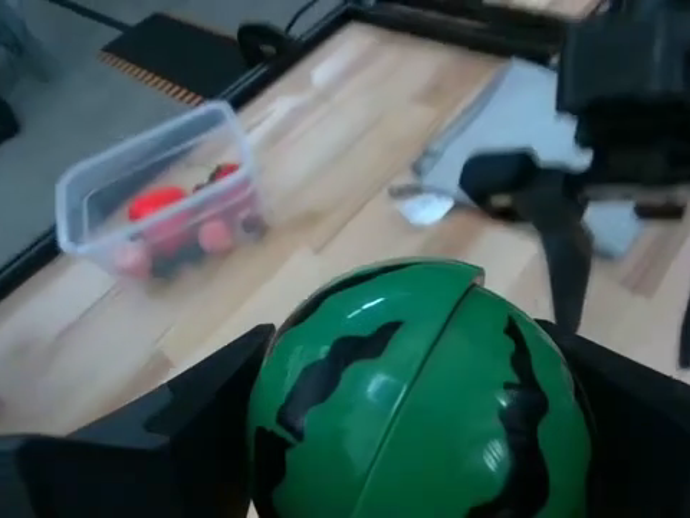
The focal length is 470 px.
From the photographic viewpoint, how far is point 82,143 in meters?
2.343

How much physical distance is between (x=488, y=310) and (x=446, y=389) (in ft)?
0.052

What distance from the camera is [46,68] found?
2933 mm

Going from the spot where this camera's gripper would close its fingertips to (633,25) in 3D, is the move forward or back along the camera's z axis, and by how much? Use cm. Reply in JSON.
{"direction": "forward", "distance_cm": 6.3}

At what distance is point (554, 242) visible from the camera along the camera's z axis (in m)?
0.232

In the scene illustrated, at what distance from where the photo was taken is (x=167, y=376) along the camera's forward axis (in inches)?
15.17

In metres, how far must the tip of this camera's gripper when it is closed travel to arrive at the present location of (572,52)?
0.151

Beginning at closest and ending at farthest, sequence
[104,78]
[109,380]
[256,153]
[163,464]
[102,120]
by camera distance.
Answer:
[163,464] → [109,380] → [256,153] → [102,120] → [104,78]

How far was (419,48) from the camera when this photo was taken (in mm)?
572

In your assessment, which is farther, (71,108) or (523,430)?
(71,108)

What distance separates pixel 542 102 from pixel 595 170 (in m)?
0.251

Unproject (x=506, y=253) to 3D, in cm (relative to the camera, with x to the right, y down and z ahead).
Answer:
(13.2, -0.4, 37.6)

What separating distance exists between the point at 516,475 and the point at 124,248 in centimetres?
38.8

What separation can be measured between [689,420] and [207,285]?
410 mm

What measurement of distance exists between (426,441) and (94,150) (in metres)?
2.598

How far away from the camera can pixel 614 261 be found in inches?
13.71

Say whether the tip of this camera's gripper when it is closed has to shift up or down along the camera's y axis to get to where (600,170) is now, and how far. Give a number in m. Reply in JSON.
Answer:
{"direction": "up", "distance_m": 0.064}

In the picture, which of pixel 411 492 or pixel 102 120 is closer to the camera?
pixel 411 492

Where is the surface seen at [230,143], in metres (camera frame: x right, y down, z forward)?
(-0.116, -0.118, 0.478)

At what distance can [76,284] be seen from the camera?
1.550 ft

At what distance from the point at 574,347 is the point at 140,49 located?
306.5cm

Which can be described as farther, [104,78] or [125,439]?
[104,78]

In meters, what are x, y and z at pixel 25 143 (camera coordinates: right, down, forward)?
(-1.681, -0.609, 2.483)

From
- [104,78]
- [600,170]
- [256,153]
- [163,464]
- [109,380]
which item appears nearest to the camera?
[163,464]

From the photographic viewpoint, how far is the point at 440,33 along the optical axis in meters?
0.567

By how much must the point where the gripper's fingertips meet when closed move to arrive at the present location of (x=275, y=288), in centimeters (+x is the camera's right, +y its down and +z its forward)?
(-7.4, 0.6, 30.2)

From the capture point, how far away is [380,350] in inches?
2.65
